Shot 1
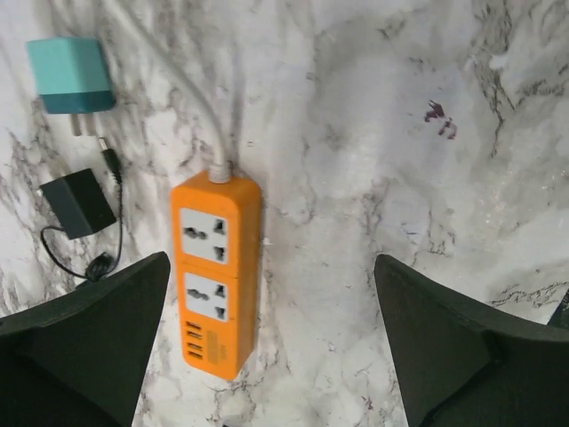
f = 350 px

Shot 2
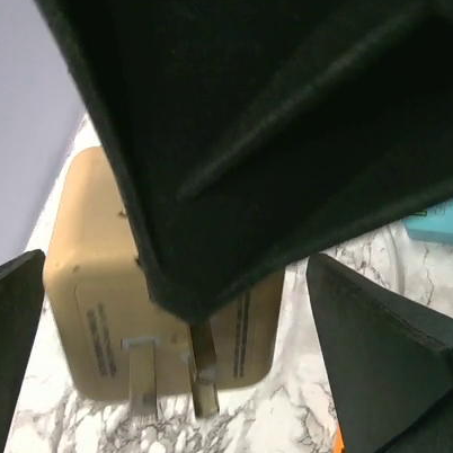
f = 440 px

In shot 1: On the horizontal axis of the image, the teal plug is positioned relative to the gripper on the left.
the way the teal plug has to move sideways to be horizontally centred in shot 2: left.
